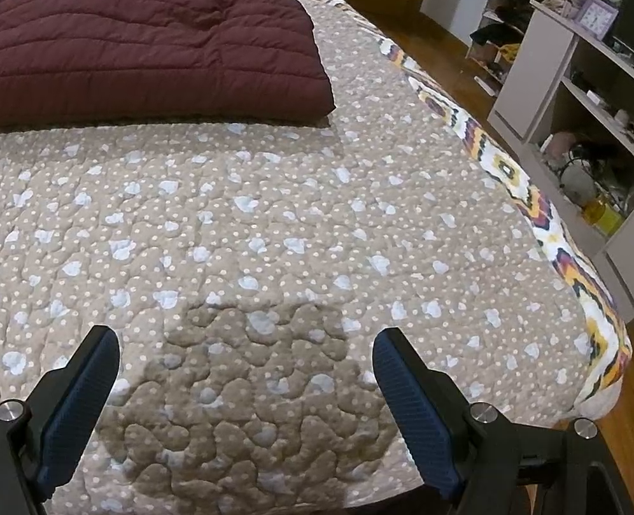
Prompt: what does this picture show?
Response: a gripper held over a bed with a beige patterned quilted cover, with a folded maroon quilted item on it and some shelves off to the side.

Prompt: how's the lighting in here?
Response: fairly even, with soft shadows

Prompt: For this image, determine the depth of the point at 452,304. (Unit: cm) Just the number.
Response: 27.0

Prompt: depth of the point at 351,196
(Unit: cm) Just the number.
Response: 31.7

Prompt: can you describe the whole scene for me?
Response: the view looks down at a bed covered in a beige quilted spread with pale spots and shapes, and a dark maroon padded item lies at the top left. a colorful patterned fabric runs along the right edge of the bed, and past it there's a wooden-looking floor and a light shelf unit with cluttered stuff on it. two black and blue gripper fingers stick in from the bottom.

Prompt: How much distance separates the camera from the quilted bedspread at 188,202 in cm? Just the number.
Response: 26.7

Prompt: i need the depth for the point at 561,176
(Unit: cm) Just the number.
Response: 134.4

